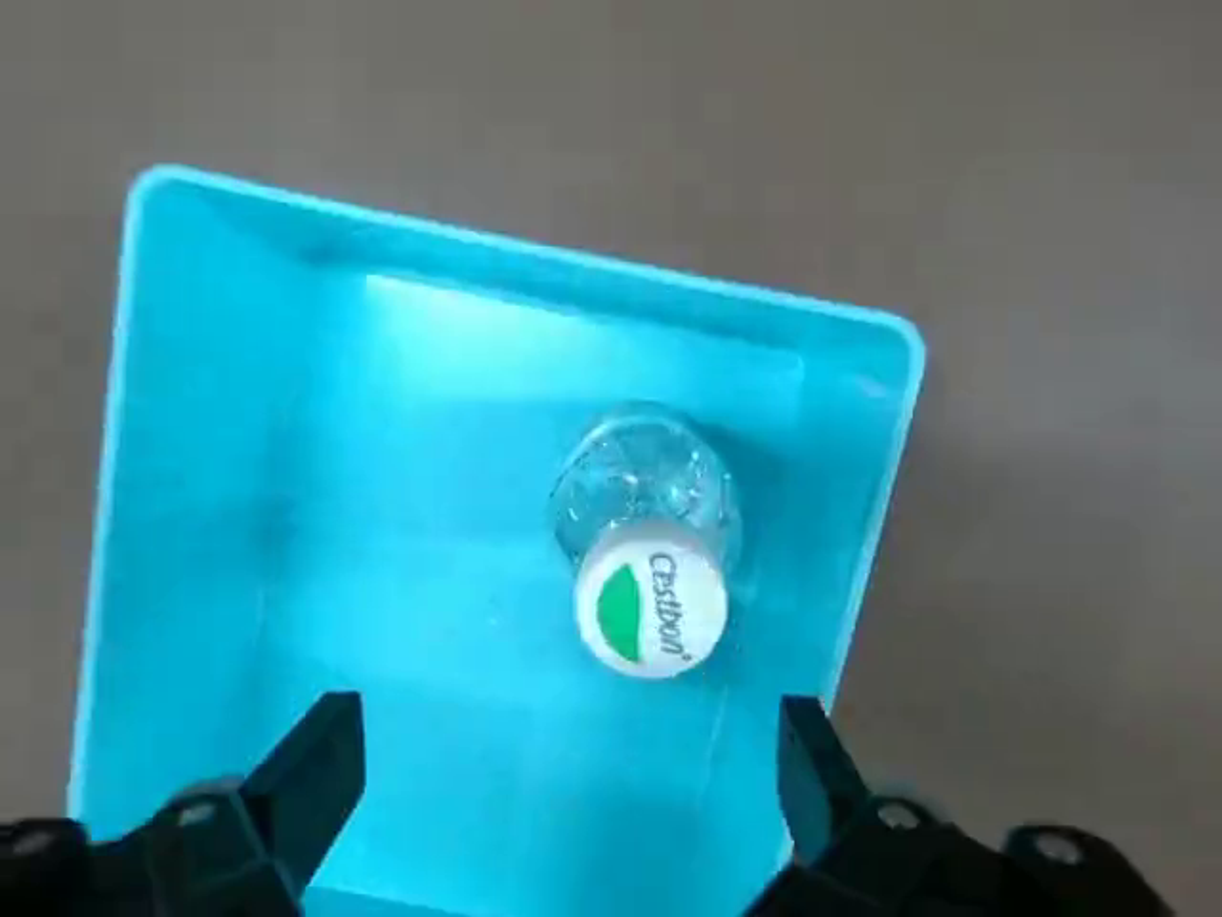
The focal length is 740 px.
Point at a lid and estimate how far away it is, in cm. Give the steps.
Position in the image: (652, 587)
Opposite edges: (651, 522), (651, 677)
Size in pixels = 677 - 522 = 155 px
Actual size ≈ 3.1 cm
Depth = focal length * actual size / size in pixels = 740 * 3.1 / 155 = 14.8 cm
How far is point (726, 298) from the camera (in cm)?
23.0
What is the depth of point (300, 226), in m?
0.251
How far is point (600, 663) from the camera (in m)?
0.342
